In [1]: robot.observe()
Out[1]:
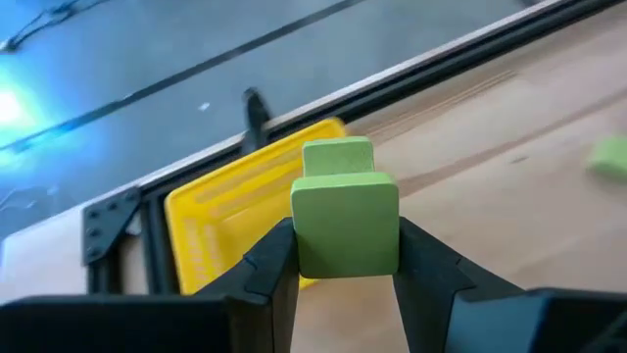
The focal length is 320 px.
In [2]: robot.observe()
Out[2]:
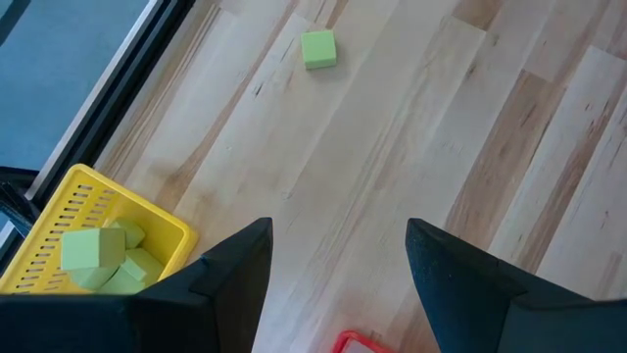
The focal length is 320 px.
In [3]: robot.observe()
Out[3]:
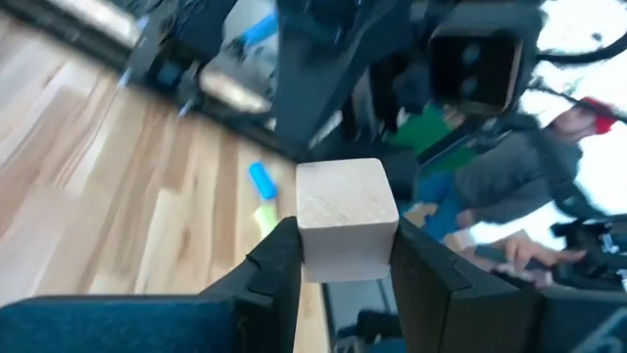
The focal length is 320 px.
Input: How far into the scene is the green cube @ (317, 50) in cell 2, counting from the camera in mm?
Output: The green cube @ (317, 50) in cell 2 sits about 298mm away.
